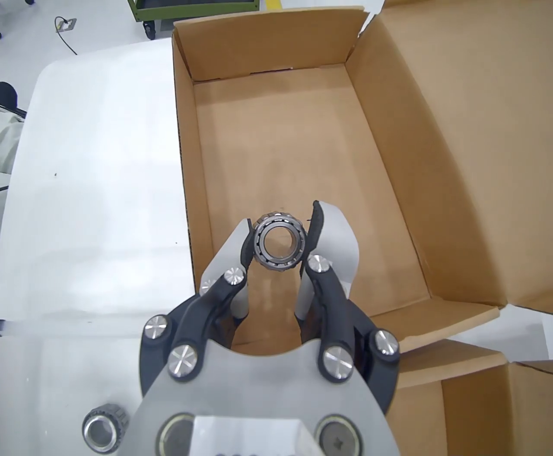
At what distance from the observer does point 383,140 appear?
0.218 meters

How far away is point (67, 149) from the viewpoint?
231 mm

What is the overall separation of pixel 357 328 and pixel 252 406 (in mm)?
43

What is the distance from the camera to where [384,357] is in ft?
0.201

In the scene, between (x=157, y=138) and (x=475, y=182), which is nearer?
(x=475, y=182)

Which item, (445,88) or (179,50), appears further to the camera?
(179,50)

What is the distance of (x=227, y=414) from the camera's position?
4.6 centimetres

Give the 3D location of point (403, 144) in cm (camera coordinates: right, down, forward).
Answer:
(13.0, -7.4, 19.6)

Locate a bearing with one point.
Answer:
(280, 247)

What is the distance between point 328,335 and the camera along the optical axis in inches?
2.41

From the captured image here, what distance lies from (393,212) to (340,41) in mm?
206

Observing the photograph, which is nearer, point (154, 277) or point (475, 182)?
point (475, 182)

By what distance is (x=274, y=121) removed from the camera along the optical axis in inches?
9.32

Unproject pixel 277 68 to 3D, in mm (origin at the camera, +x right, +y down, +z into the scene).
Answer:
(8, -187, 251)

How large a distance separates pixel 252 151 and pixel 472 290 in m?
0.234

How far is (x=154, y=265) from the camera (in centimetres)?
19.9

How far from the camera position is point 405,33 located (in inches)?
7.35

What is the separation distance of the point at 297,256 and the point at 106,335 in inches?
7.80
